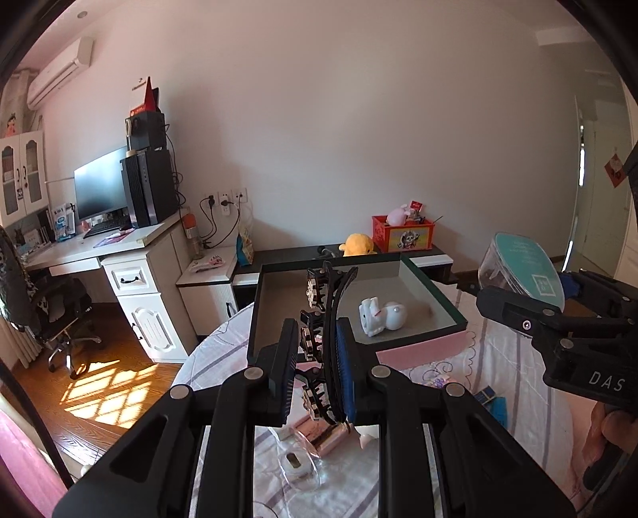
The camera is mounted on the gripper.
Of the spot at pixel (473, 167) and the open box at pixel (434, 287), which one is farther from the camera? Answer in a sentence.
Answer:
Of the open box at pixel (434, 287) and the spot at pixel (473, 167), the more remote from the camera is the spot at pixel (473, 167).
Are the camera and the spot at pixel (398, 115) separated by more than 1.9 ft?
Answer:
yes
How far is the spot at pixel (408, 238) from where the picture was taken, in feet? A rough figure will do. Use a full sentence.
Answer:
The distance from the camera to the spot at pixel (408, 238) comes out to 4 ft.
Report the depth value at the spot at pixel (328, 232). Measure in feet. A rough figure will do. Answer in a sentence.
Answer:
The spot at pixel (328, 232) lies at roughly 5 ft from the camera.
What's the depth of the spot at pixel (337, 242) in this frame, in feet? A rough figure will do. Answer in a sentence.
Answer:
By my estimate, the spot at pixel (337, 242) is 5 ft from the camera.
